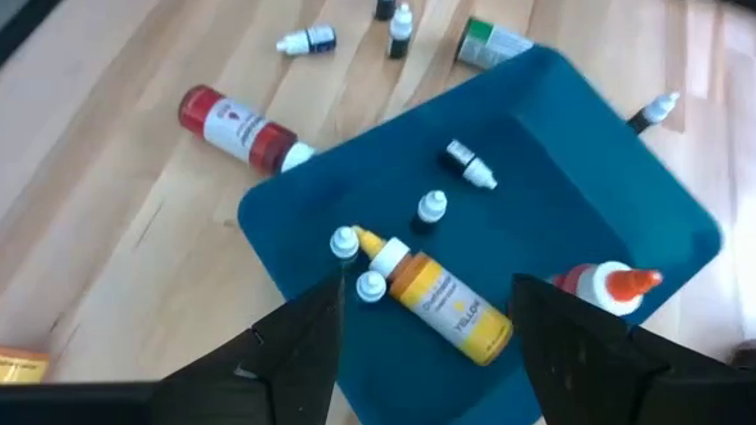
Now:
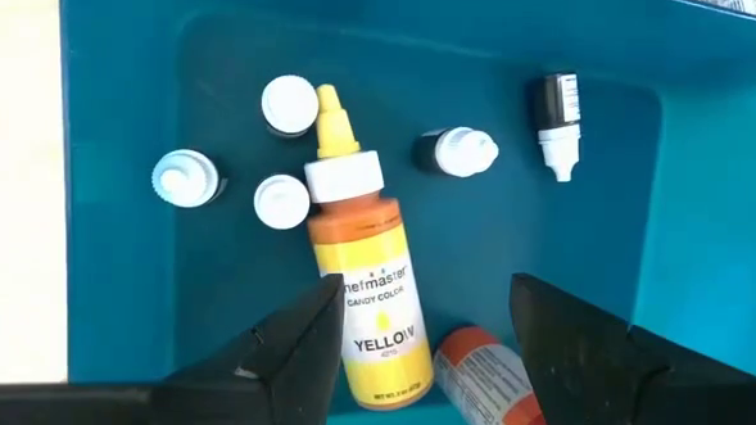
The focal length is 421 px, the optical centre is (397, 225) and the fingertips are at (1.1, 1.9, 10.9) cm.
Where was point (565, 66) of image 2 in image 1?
[446, 139]
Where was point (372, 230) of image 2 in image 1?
[418, 269]
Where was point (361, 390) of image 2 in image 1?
[474, 354]
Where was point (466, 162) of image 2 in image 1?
[435, 210]
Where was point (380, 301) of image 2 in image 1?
[448, 299]
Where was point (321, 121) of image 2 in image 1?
[361, 242]
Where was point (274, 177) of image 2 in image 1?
[360, 276]
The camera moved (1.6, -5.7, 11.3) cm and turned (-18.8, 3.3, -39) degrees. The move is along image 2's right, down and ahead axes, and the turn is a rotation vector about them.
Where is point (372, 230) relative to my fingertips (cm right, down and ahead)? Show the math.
Match in image 1: (418, 269)
Lens distortion: small
Without the rotation = (418, 269) rotated by (18.8, -3.3, 39) degrees = (409, 135)
Shift in y = 135 - 230 = -95 px
Pixels from centre = 135 - 225 = -90 px
Depth = (focal length × move down - pixels from centre × move ahead) / shift = (421 × (-5.7) - (-90) × 11.3) / (-95) = (-2399.7 - (-1017)) / (-95) = -1382.7 / (-95) = 14.6 cm
Right of the camera = (x - centre x) × depth / focal length = (372 - 397) × 14.6 / 421 = -0.9 cm
Down from the camera = (y - centre y) × depth / focal length = (230 - 225) × 14.6 / 421 = 0.2 cm
From the fingertips = (right, down, depth) - fingertips = (-0.9, 0.2, 14.6) - (1.1, 1.9, 10.9) = (-2.0, -1.7, 3.7) cm
If I closed now, would that point be between the fingertips? no
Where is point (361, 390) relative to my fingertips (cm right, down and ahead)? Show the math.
Match in image 1: (474, 354)
Lens distortion: small
Without the rotation = (474, 354) rotated by (18.8, -3.3, 39) degrees = (399, 232)
Shift in y = 232 - 390 = -158 px
Pixels from centre = 232 - 225 = 7 px
Depth = (focal length × move down - pixels from centre × move ahead) / shift = (421 × (-5.7) - 7 × 11.3) / (-158) = (-2399.7 - 79.1) / (-158) = -2478.8 / (-158) = 15.7 cm
Right of the camera = (x - centre x) × depth / focal length = (361 - 397) × 15.7 / 421 = -1.3 cm
Down from the camera = (y - centre y) × depth / focal length = (390 - 225) × 15.7 / 421 = 6.2 cm
From the fingertips = (right, down, depth) - fingertips = (-1.3, 6.2, 15.7) - (1.1, 1.9, 10.9) = (-2.4, 4.3, 4.8) cm
If I closed now, would that point be between the fingertips? no
